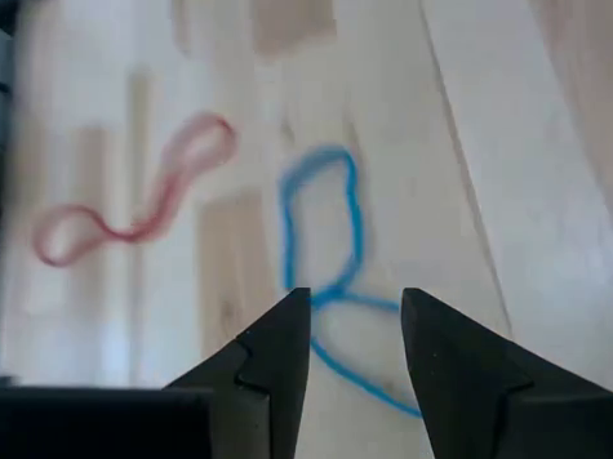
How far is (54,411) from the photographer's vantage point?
0.114 ft

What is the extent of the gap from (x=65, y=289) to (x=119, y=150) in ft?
0.283

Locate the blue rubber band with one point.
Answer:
(329, 289)

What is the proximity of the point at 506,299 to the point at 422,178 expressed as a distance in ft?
0.196

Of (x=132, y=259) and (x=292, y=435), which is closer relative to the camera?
(x=292, y=435)

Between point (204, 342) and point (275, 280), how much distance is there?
45 millimetres

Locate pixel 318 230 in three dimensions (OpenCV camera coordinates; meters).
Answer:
(0.005, 0.000, 0.191)

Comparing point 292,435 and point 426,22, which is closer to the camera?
point 292,435

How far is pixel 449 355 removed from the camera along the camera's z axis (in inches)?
2.93

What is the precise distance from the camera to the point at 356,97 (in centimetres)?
20.2

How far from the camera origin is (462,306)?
16.1cm

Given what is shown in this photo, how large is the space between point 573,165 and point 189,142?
18.6 centimetres

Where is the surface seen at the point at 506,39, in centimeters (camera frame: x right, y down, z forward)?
(8.8, -8.4, 18.2)

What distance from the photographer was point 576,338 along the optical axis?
0.473ft

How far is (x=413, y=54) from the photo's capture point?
0.197 meters

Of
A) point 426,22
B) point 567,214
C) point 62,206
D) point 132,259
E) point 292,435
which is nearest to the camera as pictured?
point 292,435

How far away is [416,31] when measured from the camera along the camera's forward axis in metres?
0.199

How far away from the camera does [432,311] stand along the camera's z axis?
8.8 cm
